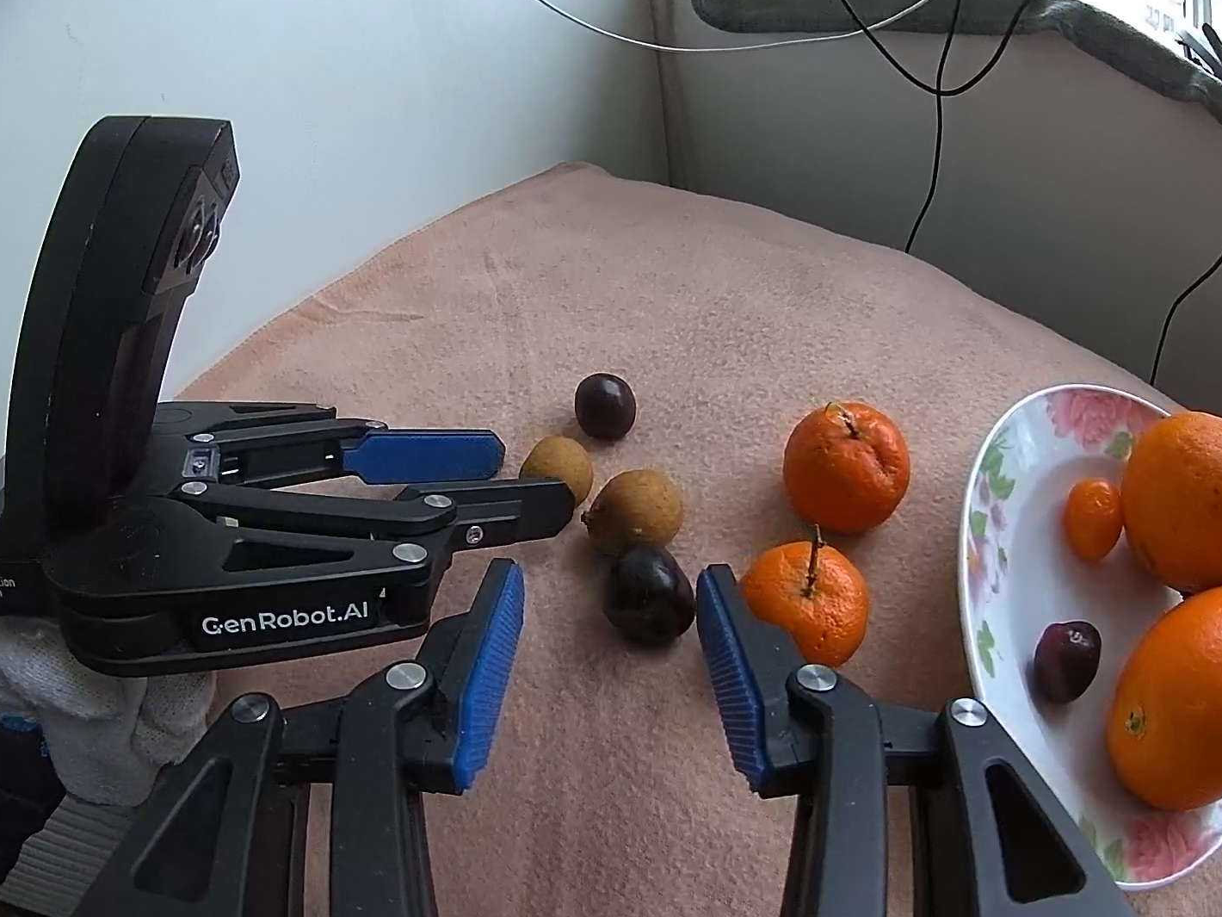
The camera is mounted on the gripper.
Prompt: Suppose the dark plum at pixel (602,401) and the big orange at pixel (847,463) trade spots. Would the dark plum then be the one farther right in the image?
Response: yes

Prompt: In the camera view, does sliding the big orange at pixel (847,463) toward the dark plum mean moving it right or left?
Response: left

